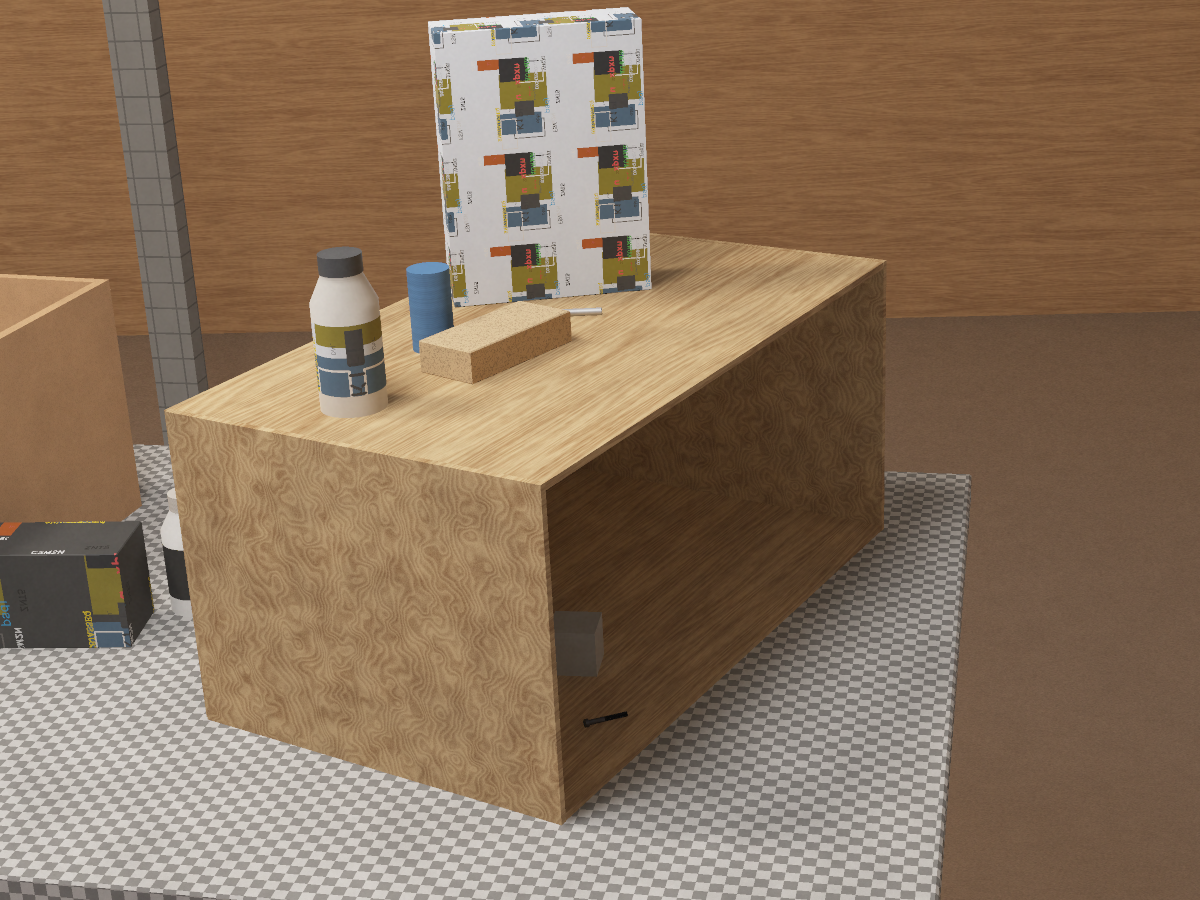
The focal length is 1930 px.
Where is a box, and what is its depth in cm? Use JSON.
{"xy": [542, 155], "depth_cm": 148.8}
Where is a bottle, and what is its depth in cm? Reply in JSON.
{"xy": [347, 337], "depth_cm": 128.0}
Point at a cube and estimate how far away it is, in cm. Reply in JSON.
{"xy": [578, 643], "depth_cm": 143.2}
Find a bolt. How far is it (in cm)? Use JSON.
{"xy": [604, 719], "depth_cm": 137.3}
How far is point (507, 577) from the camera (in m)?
1.22
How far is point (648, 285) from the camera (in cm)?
154.0
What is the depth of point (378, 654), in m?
1.30
